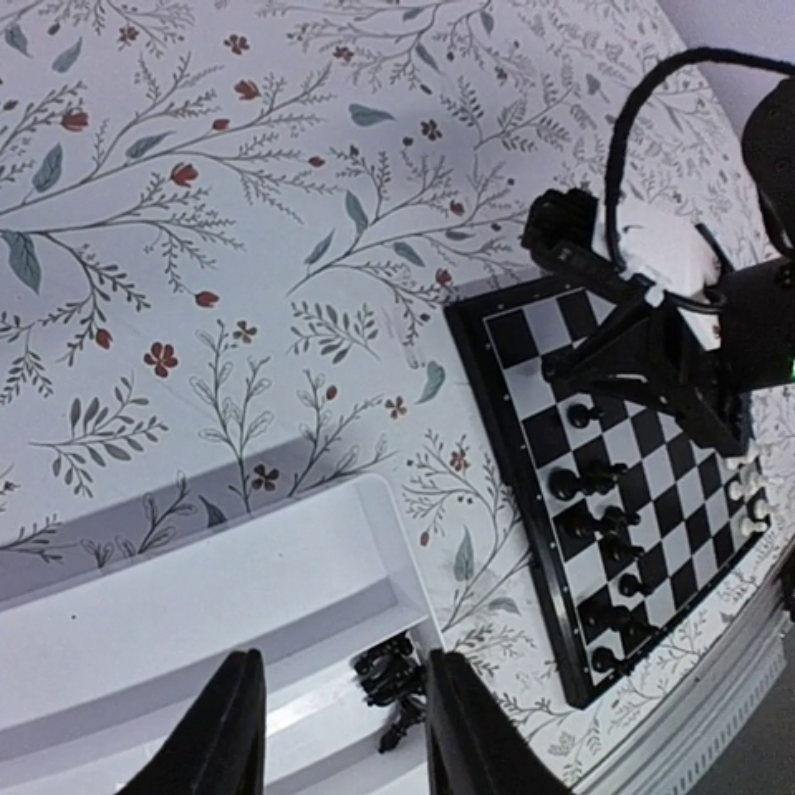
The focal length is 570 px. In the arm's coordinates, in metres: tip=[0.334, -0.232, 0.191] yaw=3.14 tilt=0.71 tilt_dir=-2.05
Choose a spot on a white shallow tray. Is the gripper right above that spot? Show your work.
White shallow tray: at (48, 691)
Where the gripper would land: (209, 557)
Gap right in the image ≈ -0.083 m
Gap up in the image ≈ -0.070 m
Image right, in the arm's axes = (cos(yaw), sin(yaw)) = (cos(3.14), sin(3.14)) = (-1.000, 0.002)
Image up, in the arm's axes = (-sin(yaw), cos(yaw)) = (-0.002, -1.000)
Move = gap right × image right + gap up × image up = -0.083 × (-1.000, 0.002) + (-0.070) × (-0.002, -1.000) = (0.083, 0.070) m
Target = tip + move = (0.334, -0.232) + (0.083, 0.070) = (0.417, -0.162) m
Length of the move = √(0.083² + 0.070²) = 0.109 m
Lined up (within 0.02 m)? 0.109 ≥ 0.02, so no
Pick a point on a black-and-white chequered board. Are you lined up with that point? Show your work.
Black-and-white chequered board: at (674, 481)
Where the gripper would land: (209, 557)
Gap right in the image ≈ 0.327 m
Gap up in the image ≈ 0.032 m
Image right, in the arm's axes = (cos(yaw), sin(yaw)) = (cos(3.14), sin(3.14)) = (-1.000, 0.002)
Image up, in the arm's axes = (-sin(yaw), cos(yaw)) = (-0.002, -1.000)
Move = gap right × image right + gap up × image up = 0.327 × (-1.000, 0.002) + 0.032 × (-0.002, -1.000) = (-0.327, -0.031) m
Target = tip + move = (0.334, -0.232) + (-0.327, -0.031) = (0.007, -0.263) m
Length of the move = √((-0.327)² + (-0.031)²) = 0.328 m
Lined up (within 0.02 m)? 0.328 ≥ 0.02, so no
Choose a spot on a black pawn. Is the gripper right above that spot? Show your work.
Black pawn: at (578, 414)
Where the gripper would land: (209, 557)
Gap right in the image ≈ 0.219 m
Gap up in the image ≈ 0.077 m
Image right, in the arm's axes = (cos(yaw), sin(yaw)) = (cos(3.14), sin(3.14)) = (-1.000, 0.002)
Image up, in the arm's axes = (-sin(yaw), cos(yaw)) = (-0.002, -1.000)
Move = gap right × image right + gap up × image up = 0.219 × (-1.000, 0.002) + 0.077 × (-0.002, -1.000) = (-0.219, -0.077) m
Target = tip + move = (0.334, -0.232) + (-0.219, -0.077) = (0.115, -0.309) m
Length of the move = √((-0.219)² + (-0.077)²) = 0.232 m
Lined up (within 0.02 m)? 0.232 ≥ 0.02, so no
